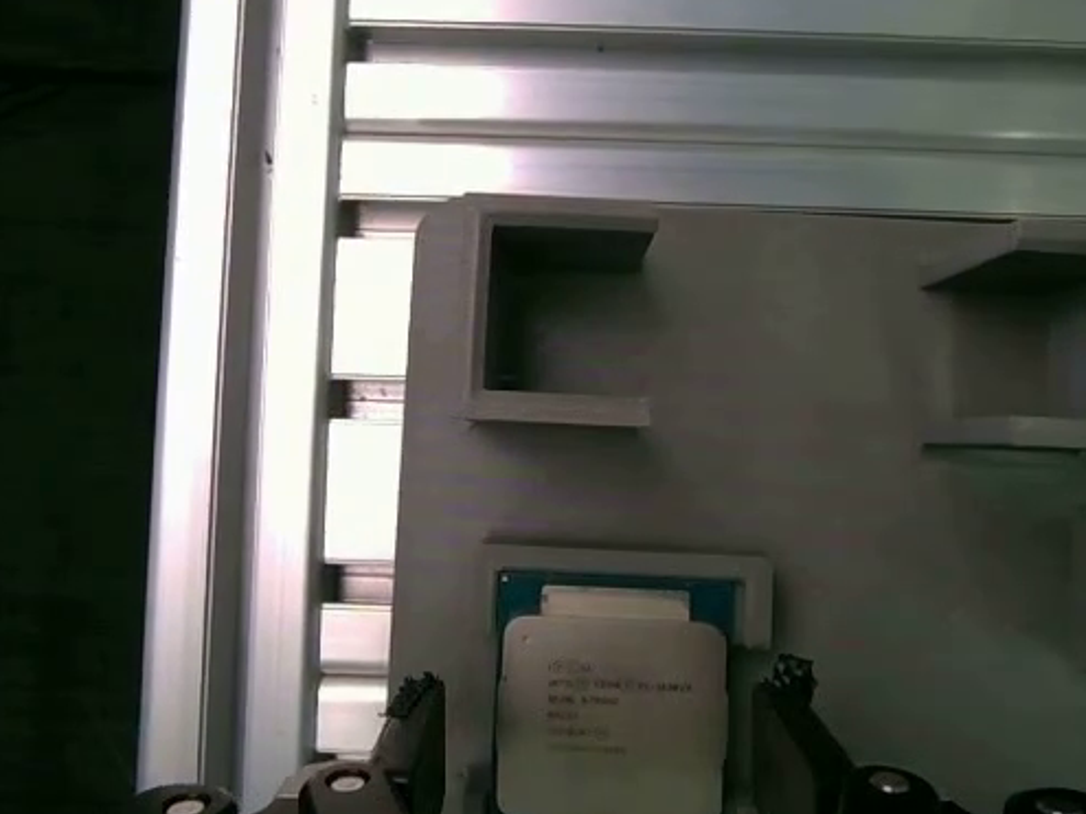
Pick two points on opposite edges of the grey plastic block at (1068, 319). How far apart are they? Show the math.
Actual size ≈ 3.8 cm
Edge pixels: (1068, 224), (1068, 448)
Size in the image = 448 - 224 = 224 px
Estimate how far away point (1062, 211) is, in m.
0.192
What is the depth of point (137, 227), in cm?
103.7
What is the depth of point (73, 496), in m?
1.024
